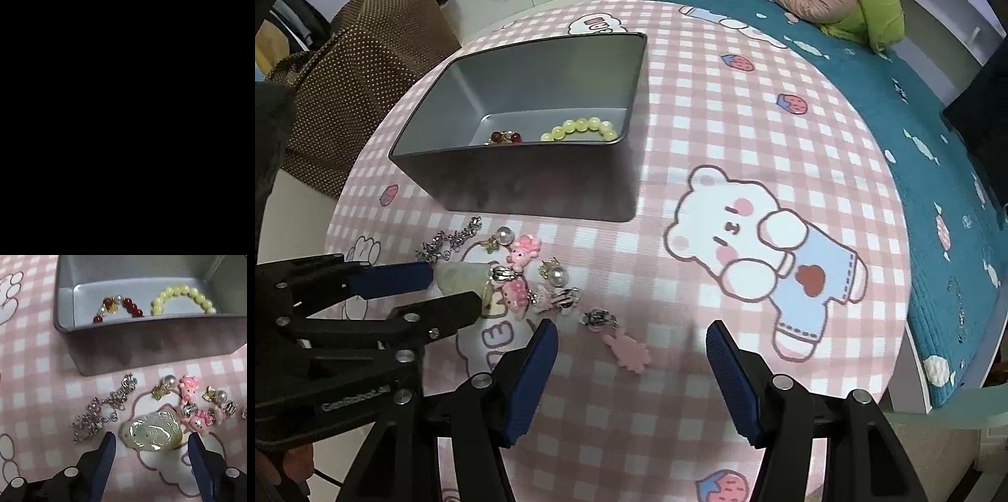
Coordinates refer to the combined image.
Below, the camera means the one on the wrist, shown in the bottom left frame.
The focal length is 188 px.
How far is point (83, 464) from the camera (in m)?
0.079
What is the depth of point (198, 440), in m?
0.106
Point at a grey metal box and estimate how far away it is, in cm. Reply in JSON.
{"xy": [151, 345], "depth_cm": 10.9}
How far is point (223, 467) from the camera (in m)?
0.080
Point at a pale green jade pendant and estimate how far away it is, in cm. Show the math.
Position in the image: (151, 433)
Edges: (122, 442), (180, 426)
Size in pixels = sqrt((180 - 122)**2 + (442 - 426)**2) = 60 px
True size ~ 4.4 cm
Depth = focal length * true size / size in pixels = 188 * 4.4 / 60 = 13.8 cm
